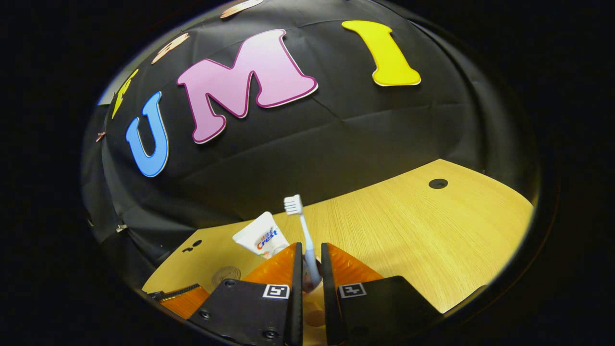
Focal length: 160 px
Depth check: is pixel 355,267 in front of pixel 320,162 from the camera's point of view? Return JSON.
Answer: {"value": true}
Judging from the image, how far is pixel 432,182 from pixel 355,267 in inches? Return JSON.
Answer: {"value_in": 14}
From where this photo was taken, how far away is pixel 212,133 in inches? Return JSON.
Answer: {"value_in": 13}
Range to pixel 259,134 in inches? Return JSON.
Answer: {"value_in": 14}
